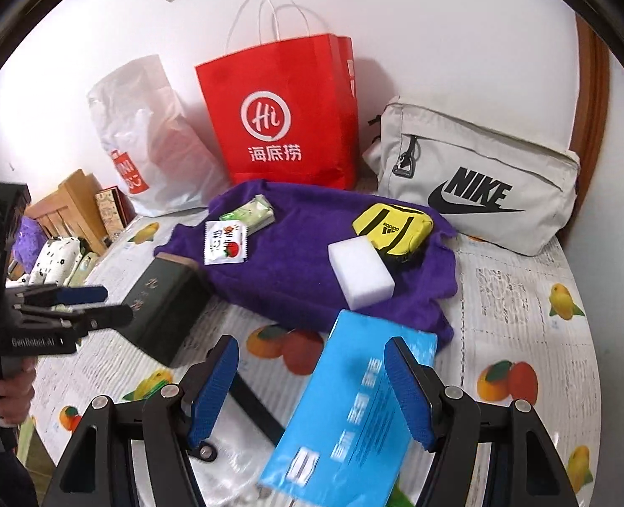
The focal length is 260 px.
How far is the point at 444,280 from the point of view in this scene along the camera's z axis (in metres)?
0.248

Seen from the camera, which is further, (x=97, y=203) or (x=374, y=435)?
(x=97, y=203)

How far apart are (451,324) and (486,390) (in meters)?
0.084

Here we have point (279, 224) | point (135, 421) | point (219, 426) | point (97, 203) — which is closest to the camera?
point (135, 421)

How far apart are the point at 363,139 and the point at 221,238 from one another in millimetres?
310

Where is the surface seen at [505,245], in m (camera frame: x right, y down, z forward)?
(0.288, -0.018, 0.306)

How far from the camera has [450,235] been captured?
29.3 centimetres

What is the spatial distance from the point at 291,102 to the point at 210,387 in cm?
36.1

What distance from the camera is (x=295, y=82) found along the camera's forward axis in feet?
0.985

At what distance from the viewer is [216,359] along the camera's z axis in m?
0.089

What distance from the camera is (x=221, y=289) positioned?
293mm

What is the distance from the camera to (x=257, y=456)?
17.3 cm

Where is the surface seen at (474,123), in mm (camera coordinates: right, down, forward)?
(219, -182, 267)

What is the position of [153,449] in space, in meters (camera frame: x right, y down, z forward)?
(-0.042, 0.050, 0.042)

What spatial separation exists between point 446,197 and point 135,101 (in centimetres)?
50.5

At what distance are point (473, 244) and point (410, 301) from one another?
0.570 ft

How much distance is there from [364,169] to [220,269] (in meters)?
0.322

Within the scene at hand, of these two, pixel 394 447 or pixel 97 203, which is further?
pixel 97 203

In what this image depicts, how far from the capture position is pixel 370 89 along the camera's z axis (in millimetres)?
390

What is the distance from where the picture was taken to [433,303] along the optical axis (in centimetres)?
22.4

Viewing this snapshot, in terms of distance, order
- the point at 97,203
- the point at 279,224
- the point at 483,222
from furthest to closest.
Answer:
the point at 97,203, the point at 279,224, the point at 483,222

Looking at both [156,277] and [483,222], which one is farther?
[483,222]

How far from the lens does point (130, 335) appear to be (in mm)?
209
